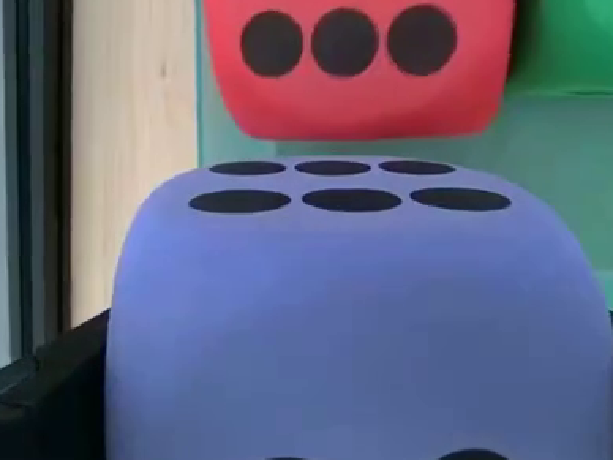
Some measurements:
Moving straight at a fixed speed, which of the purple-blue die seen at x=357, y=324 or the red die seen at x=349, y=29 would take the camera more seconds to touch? the red die
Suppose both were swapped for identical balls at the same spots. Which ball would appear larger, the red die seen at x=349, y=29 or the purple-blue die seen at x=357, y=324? the purple-blue die
